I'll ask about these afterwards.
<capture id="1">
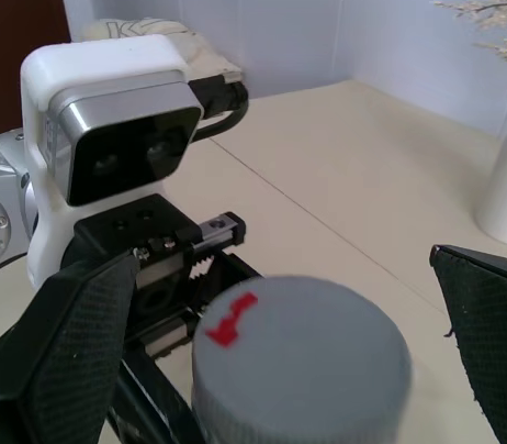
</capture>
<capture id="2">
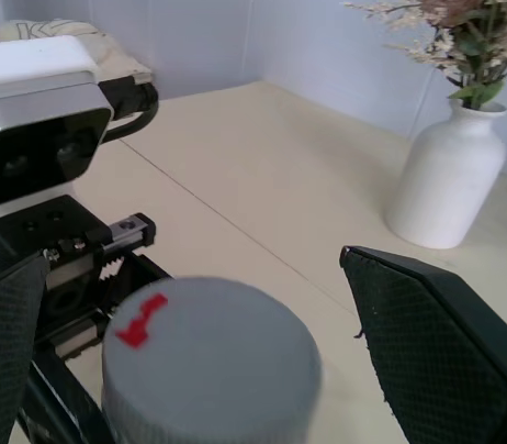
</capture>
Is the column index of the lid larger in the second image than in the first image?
no
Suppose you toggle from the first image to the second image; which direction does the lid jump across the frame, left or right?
left
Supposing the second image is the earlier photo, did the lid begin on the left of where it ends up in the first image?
yes
